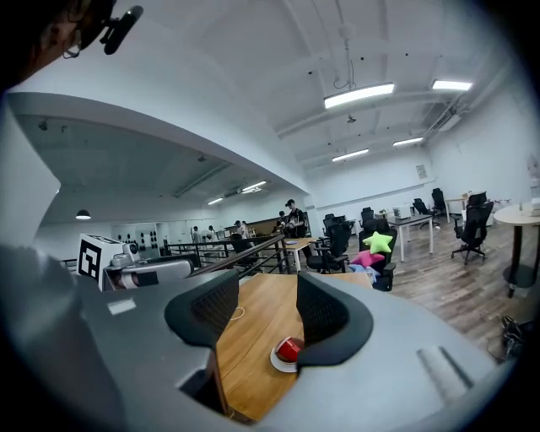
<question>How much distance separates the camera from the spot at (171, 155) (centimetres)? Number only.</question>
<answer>292.6</answer>
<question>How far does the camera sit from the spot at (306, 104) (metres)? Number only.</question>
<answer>2.301</answer>
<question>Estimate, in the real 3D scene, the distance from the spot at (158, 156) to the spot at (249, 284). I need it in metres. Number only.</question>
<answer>4.066</answer>
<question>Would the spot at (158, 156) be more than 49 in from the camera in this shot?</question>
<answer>Yes</answer>
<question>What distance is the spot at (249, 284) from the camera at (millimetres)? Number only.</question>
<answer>1020</answer>
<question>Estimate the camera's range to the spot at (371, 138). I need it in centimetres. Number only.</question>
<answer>333.0</answer>
